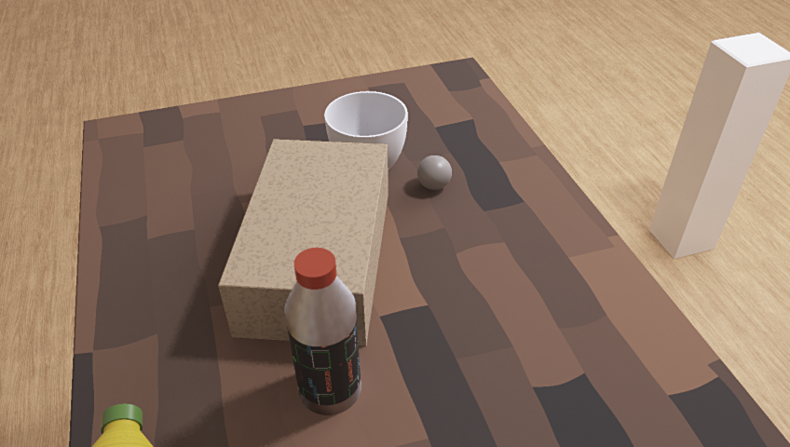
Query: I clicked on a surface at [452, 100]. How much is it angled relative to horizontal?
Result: 0°
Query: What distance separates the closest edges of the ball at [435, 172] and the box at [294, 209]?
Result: 3.6 cm
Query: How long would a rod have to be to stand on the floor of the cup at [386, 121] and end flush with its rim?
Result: 6.2 cm
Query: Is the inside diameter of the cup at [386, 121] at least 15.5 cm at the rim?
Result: no
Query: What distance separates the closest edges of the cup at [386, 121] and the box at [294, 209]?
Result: 1.5 cm
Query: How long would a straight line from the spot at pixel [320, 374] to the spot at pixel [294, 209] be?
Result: 18.6 cm
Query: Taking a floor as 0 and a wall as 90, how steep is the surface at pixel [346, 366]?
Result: 90°
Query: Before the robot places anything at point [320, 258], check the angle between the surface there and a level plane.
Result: 0°
